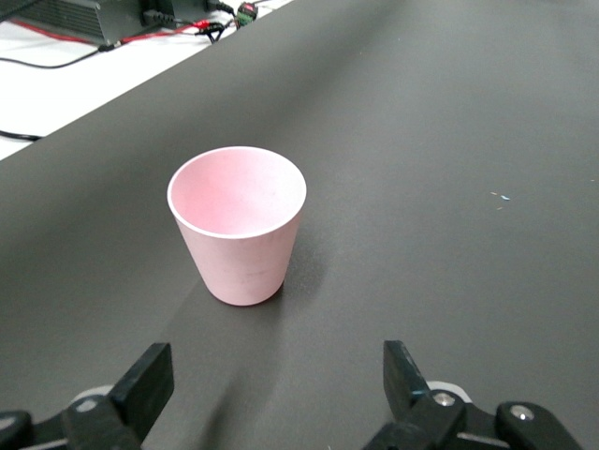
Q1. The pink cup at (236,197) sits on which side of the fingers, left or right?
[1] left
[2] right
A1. 1

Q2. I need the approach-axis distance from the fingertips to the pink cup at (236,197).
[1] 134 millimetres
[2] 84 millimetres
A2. 2

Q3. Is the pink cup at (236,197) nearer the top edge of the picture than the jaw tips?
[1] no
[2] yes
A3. 2

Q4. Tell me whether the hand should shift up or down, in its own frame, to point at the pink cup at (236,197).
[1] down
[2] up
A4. 2

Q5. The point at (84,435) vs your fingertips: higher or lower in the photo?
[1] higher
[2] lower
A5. 2

